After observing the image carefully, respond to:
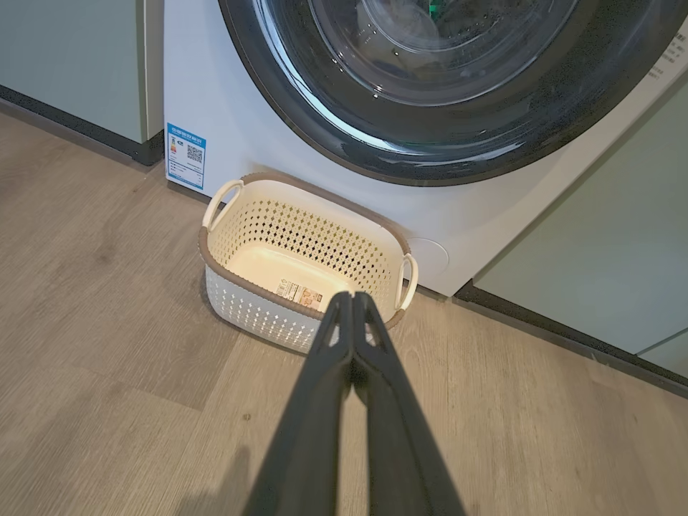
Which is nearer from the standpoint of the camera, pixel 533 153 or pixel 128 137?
pixel 533 153

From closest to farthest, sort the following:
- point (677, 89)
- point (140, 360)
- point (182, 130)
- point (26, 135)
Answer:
point (677, 89) < point (140, 360) < point (182, 130) < point (26, 135)

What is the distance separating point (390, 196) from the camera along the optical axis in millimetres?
547

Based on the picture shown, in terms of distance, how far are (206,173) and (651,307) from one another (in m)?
0.818

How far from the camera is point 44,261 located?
1.675 feet

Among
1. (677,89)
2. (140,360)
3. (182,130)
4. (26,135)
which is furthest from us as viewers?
(26,135)

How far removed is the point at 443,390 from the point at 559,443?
0.773 ft

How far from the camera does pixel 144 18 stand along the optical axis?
0.437 m

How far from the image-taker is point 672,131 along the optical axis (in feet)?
1.272

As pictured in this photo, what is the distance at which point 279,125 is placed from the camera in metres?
0.505

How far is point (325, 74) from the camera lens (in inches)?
16.87

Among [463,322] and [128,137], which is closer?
[128,137]

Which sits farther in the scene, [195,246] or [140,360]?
[195,246]

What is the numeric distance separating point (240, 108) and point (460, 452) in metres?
0.603

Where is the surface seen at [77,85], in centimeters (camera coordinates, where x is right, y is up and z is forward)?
(-41.1, 26.6, 53.0)

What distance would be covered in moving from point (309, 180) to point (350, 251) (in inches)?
5.70

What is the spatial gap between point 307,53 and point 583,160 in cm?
37.6

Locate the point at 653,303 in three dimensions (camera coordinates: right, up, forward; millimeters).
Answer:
(544, -81, 588)

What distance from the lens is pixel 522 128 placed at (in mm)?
394

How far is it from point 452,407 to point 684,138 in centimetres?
48.5

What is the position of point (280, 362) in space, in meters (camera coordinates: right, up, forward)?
(-0.092, -0.155, 0.522)

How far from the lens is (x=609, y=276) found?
0.565 m

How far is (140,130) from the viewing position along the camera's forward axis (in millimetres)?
568
